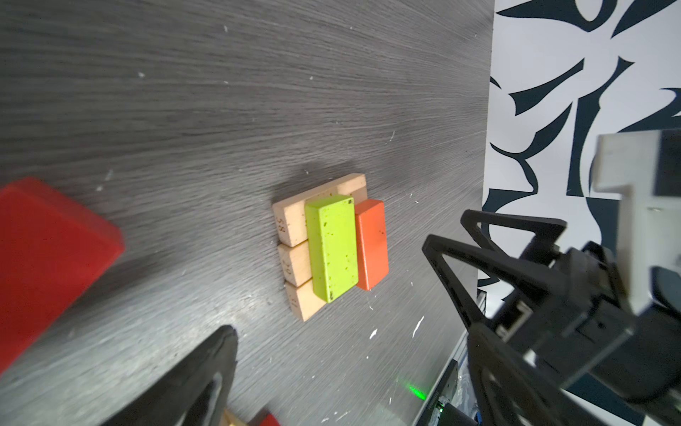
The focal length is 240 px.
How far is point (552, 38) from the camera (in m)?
0.420
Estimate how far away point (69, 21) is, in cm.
8.2
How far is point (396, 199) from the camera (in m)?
0.252
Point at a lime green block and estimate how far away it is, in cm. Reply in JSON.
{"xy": [330, 213], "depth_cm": 14.3}
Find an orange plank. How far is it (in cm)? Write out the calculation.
Position in the image: (370, 210)
Edge pixels: (370, 199), (373, 286)
Size in the image = √((373 - 370)² + (286 - 199)²) = 87 px
True size ≈ 6.1 cm
Depth = focal length × true size / size in the image = 240 × 6.1 / 87 = 16.8 cm
